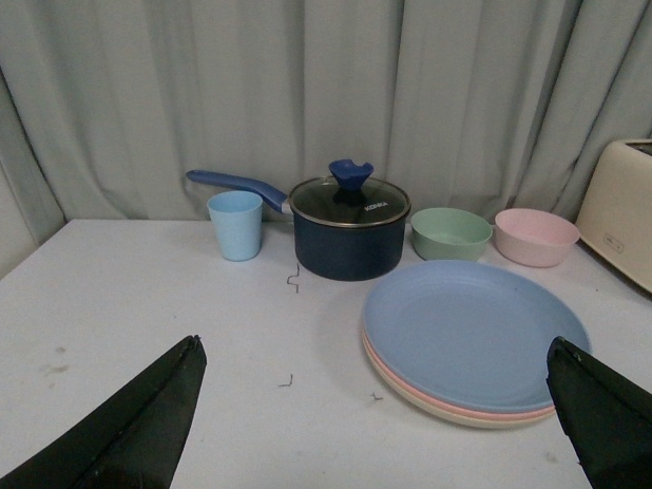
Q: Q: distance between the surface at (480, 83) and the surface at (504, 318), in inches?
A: 13
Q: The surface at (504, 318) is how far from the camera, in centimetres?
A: 48
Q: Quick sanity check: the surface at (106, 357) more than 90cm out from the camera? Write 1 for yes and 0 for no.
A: 0
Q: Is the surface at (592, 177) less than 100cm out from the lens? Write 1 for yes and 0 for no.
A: 1
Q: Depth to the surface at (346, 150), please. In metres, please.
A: 0.63
